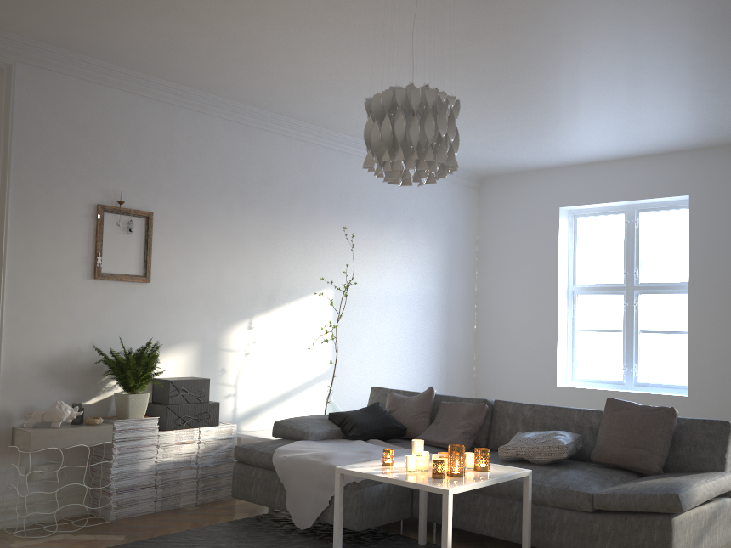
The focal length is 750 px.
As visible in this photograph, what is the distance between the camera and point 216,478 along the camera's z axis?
499cm

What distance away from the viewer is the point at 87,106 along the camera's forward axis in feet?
15.3

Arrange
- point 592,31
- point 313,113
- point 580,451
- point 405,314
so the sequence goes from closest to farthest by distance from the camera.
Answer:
point 592,31, point 580,451, point 313,113, point 405,314

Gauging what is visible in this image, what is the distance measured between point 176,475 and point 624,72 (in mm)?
3753

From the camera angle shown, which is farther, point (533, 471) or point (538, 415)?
point (538, 415)

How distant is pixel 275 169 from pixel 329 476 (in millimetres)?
2597

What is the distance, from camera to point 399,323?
6.90 metres

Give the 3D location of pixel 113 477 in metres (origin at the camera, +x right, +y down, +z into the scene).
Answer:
(-1.50, 1.22, 4.45)

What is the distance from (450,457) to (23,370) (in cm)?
252

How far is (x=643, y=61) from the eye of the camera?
14.6 ft

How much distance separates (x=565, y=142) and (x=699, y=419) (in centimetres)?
290

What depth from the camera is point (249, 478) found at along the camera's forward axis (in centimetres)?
461

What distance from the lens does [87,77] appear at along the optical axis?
4.66 m

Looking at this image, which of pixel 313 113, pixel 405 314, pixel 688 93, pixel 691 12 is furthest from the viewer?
pixel 405 314

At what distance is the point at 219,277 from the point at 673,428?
10.2 ft

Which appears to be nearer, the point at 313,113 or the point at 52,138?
the point at 52,138

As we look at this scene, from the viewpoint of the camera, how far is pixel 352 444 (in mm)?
4722

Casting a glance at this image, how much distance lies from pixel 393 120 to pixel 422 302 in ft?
14.8

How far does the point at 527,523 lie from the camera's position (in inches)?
146

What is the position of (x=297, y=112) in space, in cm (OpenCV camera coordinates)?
(-51, -121, 567)

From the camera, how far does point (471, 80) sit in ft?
15.9

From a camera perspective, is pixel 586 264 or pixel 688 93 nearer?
pixel 688 93

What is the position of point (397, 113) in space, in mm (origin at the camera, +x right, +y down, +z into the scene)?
(113, -570, 2692)
